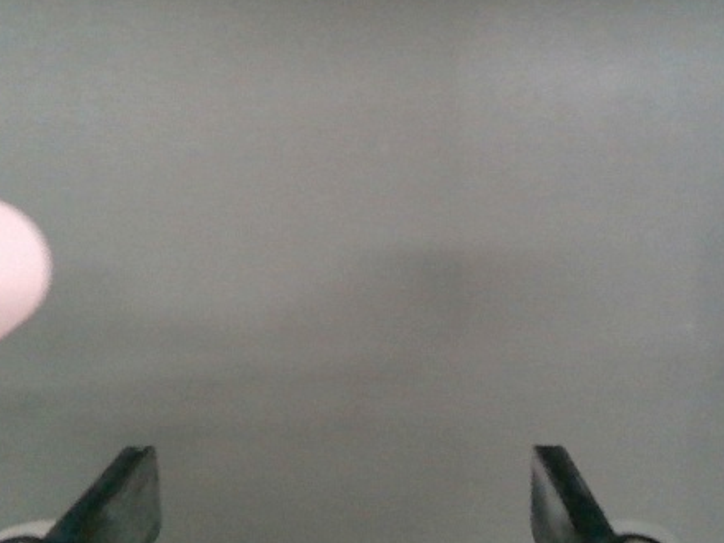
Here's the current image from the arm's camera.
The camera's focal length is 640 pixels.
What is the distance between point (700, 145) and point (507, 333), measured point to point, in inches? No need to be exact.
9
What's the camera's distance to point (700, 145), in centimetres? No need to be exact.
52
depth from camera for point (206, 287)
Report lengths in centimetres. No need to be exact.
55
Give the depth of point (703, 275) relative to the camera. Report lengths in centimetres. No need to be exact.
54
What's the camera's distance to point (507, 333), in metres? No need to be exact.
0.55
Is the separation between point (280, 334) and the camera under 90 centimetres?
Yep.
